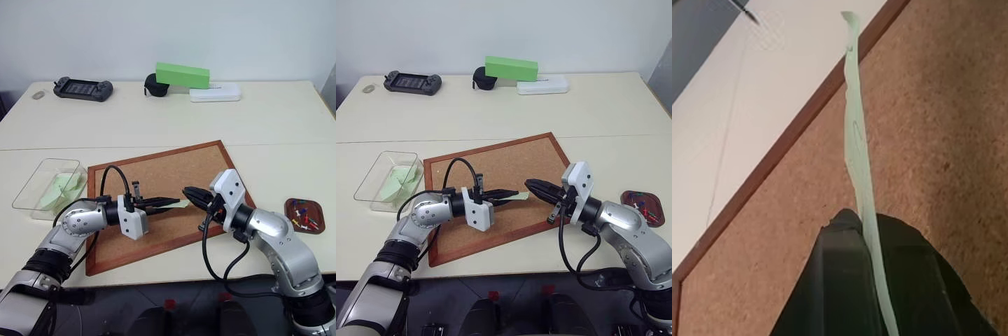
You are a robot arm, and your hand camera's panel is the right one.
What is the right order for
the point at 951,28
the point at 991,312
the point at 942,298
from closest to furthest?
the point at 942,298 < the point at 991,312 < the point at 951,28

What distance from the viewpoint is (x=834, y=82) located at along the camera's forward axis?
27.4 centimetres

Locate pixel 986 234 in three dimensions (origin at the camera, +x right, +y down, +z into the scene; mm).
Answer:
(42, 19, 139)

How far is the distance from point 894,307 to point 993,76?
12.4cm

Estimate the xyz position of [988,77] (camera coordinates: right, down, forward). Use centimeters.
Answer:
(5.2, -3.2, 17.1)

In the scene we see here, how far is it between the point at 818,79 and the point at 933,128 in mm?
148

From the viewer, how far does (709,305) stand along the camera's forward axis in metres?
0.276

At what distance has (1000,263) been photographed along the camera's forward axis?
0.429 ft

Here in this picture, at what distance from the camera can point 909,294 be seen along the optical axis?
68 mm

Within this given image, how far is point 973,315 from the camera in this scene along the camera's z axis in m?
0.068

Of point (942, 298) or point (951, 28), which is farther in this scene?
point (951, 28)

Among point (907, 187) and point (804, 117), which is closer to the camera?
point (907, 187)

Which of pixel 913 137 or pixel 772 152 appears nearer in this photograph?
pixel 913 137

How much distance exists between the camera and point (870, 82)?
242 mm

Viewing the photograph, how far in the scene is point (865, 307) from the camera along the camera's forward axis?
0.065 meters

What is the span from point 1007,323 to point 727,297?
17.8cm

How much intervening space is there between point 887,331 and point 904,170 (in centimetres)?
12.4

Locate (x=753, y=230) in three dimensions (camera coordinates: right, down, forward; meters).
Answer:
(-0.050, 0.036, 0.274)

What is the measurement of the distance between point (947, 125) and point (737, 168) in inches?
9.07

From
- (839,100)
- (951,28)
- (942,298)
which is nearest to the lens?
(942,298)

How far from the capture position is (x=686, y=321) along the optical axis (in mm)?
293

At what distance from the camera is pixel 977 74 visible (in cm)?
17.6

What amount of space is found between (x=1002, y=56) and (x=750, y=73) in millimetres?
338
